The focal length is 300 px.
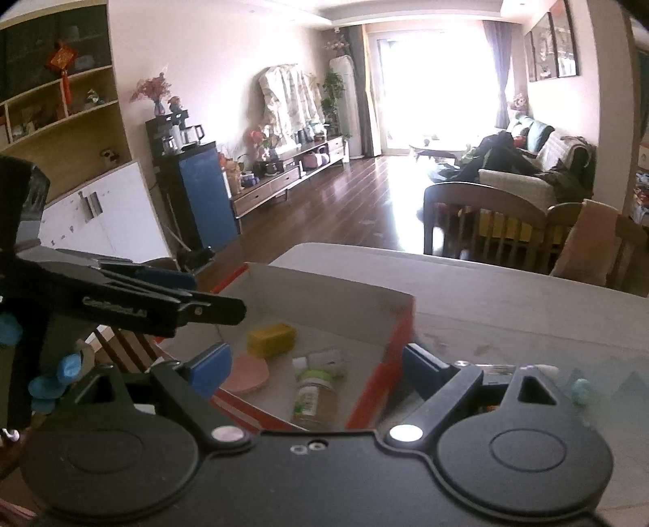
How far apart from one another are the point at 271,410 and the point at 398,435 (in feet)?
1.163

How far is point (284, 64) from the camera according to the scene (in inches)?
124.16

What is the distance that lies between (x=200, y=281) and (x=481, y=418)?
229.8cm

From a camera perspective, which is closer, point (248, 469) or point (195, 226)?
point (248, 469)

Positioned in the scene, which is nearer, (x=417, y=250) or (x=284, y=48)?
(x=417, y=250)

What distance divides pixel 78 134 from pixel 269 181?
74.79 inches

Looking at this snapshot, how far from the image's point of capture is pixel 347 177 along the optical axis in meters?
3.875

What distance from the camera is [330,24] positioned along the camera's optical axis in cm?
336.0

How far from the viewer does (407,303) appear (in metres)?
0.374

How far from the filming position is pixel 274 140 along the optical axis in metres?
3.182

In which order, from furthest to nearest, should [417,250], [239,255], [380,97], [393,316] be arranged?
[380,97], [239,255], [417,250], [393,316]

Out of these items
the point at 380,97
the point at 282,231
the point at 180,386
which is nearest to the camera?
the point at 180,386

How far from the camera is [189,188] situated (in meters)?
2.074

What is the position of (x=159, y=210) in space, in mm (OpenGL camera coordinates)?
(-1284, 546, -2155)

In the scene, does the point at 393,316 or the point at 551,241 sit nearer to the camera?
the point at 393,316

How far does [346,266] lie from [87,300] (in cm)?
55.5

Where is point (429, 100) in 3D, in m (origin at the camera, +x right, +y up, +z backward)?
(1.725, 2.771, -3.889)

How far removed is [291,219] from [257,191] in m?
0.432

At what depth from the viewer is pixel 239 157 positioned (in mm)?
2934

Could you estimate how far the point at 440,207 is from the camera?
2456 mm

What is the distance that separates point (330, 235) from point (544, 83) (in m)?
3.012

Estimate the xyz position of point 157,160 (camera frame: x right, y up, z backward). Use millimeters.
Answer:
(-1286, 942, -2046)

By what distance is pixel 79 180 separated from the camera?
154.7cm
